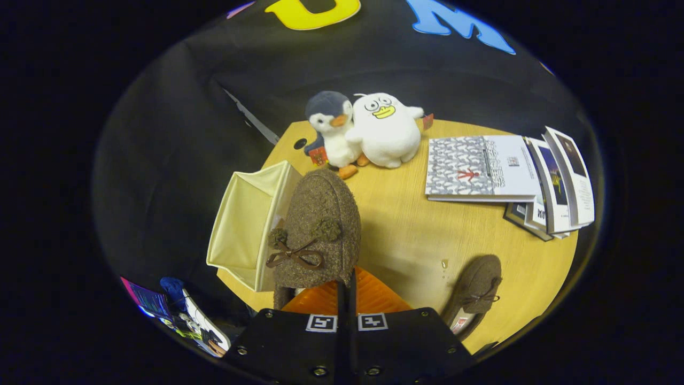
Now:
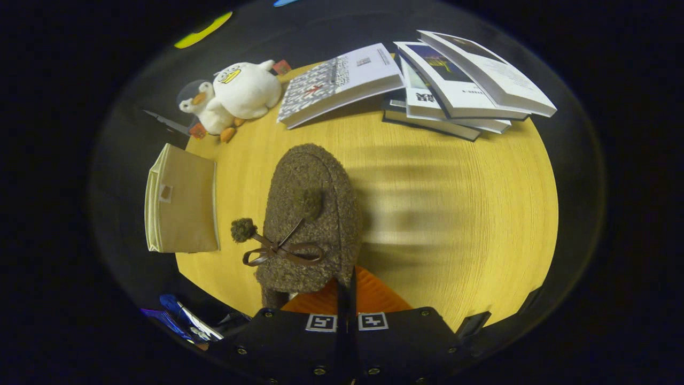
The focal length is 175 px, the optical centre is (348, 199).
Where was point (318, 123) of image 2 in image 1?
[456, 203]
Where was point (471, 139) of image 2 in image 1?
[545, 240]
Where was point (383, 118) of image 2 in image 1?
[504, 216]
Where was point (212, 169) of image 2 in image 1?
hidden
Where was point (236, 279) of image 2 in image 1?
hidden
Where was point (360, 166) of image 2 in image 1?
[483, 252]
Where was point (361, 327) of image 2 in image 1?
on the gripper
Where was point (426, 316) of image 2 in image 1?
on the gripper
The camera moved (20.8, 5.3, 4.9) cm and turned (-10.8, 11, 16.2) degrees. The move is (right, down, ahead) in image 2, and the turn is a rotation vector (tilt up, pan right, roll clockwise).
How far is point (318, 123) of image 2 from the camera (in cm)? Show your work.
Same point in image 1: (456, 203)
Lens distortion: too large to triangulate
Estimated depth ≈ 29.6 cm
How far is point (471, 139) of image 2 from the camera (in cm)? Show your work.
Same point in image 1: (545, 240)
Lens distortion: too large to triangulate
Estimated depth ≈ 21.6 cm
